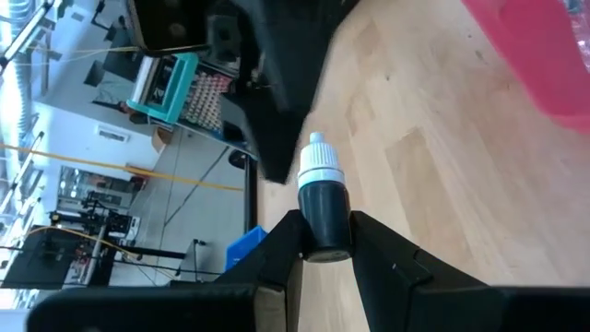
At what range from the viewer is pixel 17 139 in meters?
4.195

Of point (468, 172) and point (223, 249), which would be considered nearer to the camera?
point (468, 172)

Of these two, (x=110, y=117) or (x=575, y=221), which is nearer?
(x=575, y=221)

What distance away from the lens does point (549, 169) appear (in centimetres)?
21.4

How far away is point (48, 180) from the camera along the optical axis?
4.387 meters

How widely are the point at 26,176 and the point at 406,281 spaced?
224.15 inches

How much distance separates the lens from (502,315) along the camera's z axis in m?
0.037

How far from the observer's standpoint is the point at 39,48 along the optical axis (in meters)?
4.060

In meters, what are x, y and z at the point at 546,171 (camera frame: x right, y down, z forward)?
(0.182, 0.001, 0.216)

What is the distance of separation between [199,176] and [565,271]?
13.405 feet

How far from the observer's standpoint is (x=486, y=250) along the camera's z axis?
0.766ft

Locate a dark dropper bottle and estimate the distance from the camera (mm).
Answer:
[322, 199], 100 mm

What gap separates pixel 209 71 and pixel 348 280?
0.372 metres

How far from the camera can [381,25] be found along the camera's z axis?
16.54 inches

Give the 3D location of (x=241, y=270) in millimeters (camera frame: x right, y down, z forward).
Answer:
(-12, 22, 64)

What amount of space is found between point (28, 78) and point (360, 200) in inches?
213.46

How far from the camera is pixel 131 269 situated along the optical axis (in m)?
2.973
